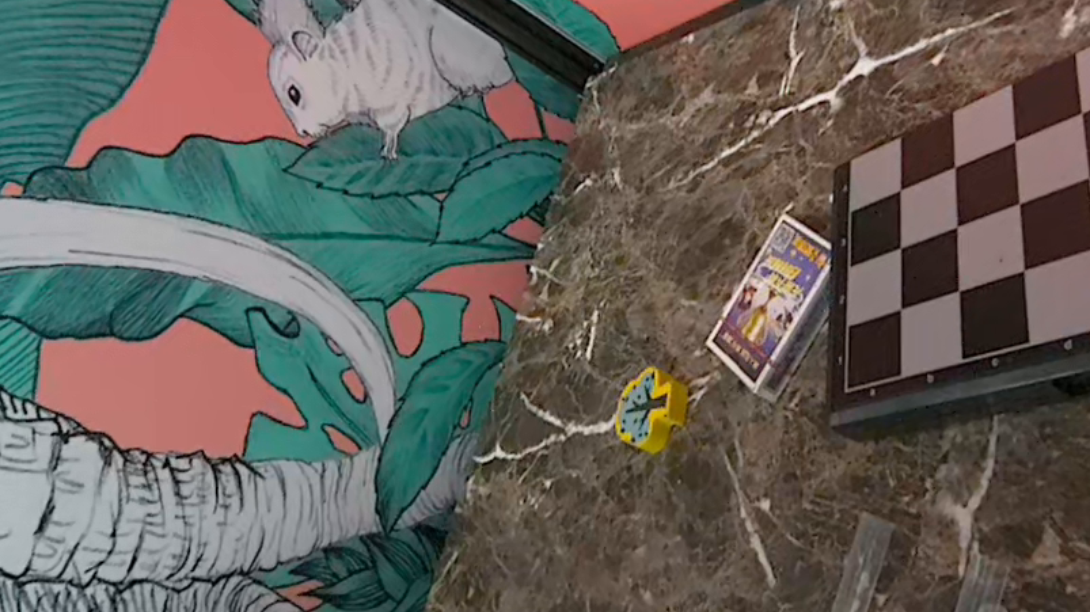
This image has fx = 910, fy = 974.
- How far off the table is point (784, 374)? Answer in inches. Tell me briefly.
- Point (784, 374) is 0.0 in above the table.
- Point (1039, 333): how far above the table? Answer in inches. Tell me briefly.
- Measured up from the table, point (1039, 333) is at 1.2 in.
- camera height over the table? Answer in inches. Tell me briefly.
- The camera is 14.3 in above the table.
